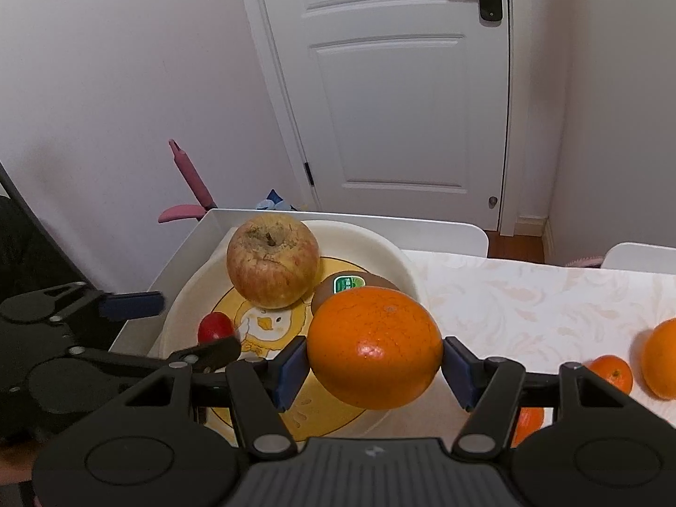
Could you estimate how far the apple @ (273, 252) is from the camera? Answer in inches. 9.2 inches.
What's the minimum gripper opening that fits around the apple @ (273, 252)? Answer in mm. 69 millimetres.
